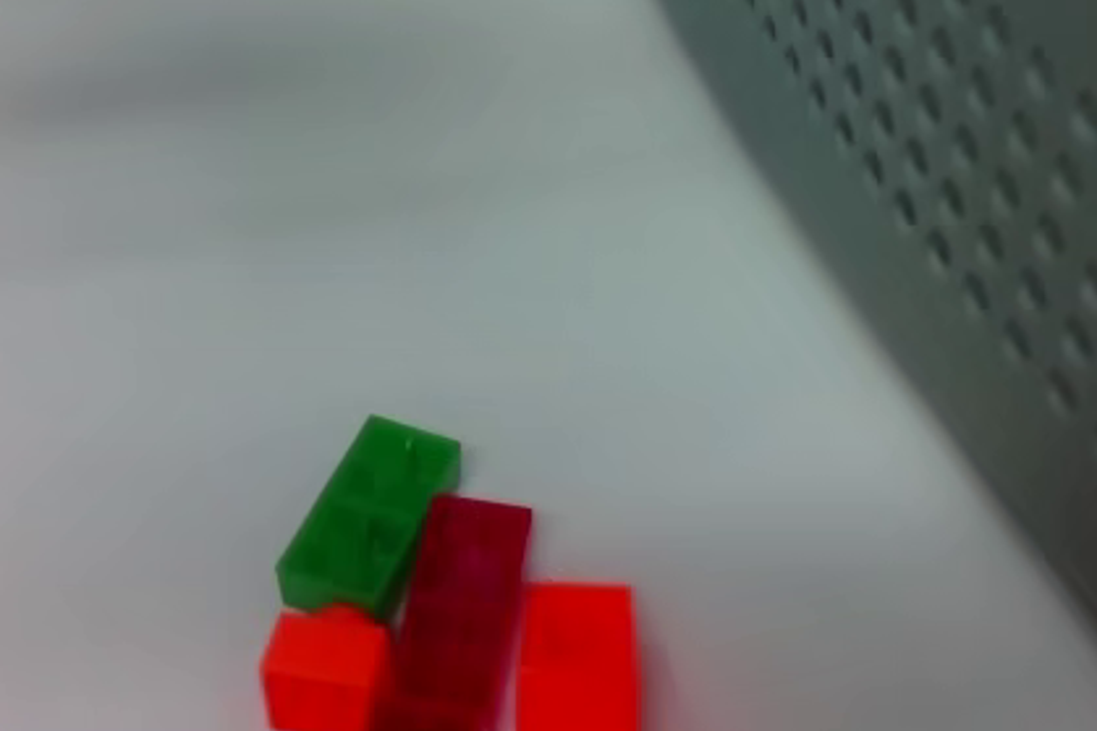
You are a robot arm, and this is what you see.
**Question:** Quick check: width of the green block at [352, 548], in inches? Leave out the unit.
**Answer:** 0.7

